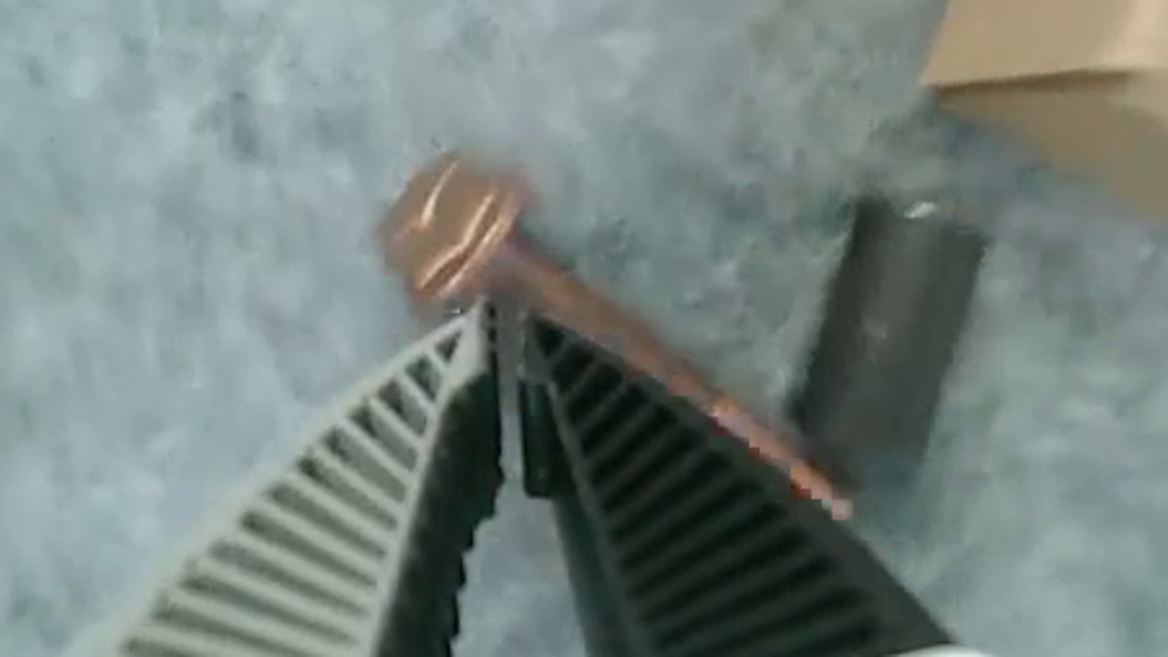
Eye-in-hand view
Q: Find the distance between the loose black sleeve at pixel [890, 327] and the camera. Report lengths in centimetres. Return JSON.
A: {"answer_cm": 15.2}
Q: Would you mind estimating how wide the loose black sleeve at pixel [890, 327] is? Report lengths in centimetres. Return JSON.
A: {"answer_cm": 1.8}
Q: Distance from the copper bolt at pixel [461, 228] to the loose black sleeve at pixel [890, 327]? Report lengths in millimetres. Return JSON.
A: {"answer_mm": 58}
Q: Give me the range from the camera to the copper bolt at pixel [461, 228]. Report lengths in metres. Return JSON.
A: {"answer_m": 0.133}
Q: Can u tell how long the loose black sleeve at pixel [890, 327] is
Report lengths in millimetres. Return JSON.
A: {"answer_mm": 39}
